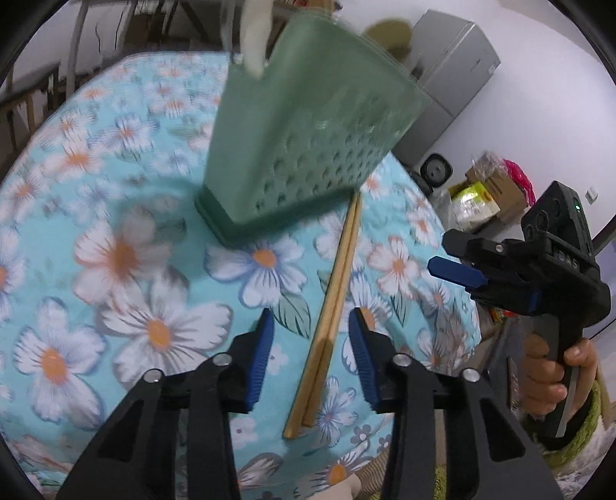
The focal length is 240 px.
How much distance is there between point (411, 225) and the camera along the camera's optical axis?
0.285 m

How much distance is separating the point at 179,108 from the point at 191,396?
29.0 centimetres

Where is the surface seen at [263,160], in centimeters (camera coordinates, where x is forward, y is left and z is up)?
(10.7, 2.1, 4.8)

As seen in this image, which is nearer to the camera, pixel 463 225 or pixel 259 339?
pixel 259 339

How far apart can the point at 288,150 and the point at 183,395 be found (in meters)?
0.117

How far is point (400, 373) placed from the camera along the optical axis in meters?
0.069

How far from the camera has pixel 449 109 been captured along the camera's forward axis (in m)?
1.579

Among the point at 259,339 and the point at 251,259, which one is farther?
the point at 251,259

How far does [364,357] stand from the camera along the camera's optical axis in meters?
0.086

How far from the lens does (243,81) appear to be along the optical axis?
0.086m

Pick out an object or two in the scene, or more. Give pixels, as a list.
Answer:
- white spoon (255, 34)

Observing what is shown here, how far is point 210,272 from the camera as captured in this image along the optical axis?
13.1cm

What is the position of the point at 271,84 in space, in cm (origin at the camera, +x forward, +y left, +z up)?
(7.8, 1.5, 7.3)

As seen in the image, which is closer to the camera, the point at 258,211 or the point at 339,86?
the point at 339,86

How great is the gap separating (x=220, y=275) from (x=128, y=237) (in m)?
0.065

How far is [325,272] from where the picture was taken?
174 millimetres

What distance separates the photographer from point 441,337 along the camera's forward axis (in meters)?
0.207

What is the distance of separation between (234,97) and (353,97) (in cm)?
6.2
